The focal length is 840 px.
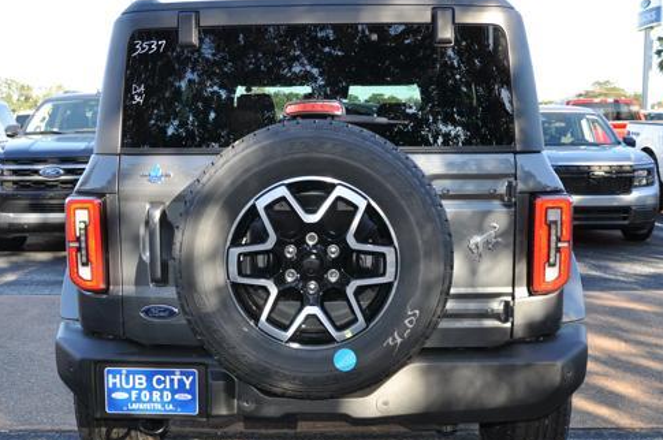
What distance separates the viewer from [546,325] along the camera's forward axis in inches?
124

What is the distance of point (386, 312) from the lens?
106 inches

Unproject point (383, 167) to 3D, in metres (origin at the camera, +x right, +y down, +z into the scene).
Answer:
(0.17, -0.17, 2.70)

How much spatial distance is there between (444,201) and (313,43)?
795mm

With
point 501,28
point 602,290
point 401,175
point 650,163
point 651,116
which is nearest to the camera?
point 401,175

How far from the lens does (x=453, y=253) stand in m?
2.76

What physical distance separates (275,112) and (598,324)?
391cm

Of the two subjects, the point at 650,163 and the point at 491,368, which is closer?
the point at 491,368

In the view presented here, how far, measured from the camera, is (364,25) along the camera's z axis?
319 cm

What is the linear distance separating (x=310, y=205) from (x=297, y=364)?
0.53m

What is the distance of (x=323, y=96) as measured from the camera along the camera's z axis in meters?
3.23

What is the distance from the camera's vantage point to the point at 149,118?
3175mm

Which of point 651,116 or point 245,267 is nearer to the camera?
point 245,267

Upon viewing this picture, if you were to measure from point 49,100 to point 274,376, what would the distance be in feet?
29.0

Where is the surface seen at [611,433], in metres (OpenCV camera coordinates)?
(1.41, 1.08, 4.22)

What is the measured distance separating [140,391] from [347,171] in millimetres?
1102

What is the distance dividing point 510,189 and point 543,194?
0.13m

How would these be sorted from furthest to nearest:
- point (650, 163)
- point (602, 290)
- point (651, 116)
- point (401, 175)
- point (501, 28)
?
point (651, 116)
point (650, 163)
point (602, 290)
point (501, 28)
point (401, 175)

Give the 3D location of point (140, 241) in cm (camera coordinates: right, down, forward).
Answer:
(-71, 8, 307)

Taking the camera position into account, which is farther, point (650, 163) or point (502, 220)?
point (650, 163)

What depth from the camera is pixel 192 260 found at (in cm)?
270

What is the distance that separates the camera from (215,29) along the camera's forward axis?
126 inches

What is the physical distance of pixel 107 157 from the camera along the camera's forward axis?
10.3ft
